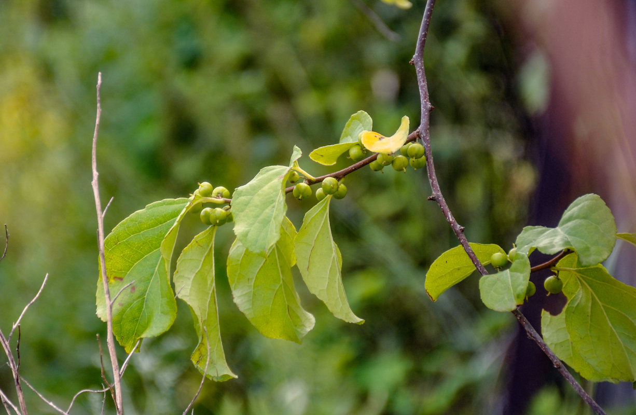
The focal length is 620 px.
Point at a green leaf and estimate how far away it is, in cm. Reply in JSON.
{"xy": [203, 302], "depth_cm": 33.9}
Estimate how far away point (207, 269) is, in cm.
34.4
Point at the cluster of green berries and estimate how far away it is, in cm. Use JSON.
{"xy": [401, 158], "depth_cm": 34.1}
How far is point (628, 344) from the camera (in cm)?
31.3
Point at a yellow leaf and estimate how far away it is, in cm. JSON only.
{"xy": [386, 141], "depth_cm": 30.9}
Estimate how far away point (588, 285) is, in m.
0.315
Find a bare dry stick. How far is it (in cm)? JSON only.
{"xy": [101, 257], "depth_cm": 32.0}
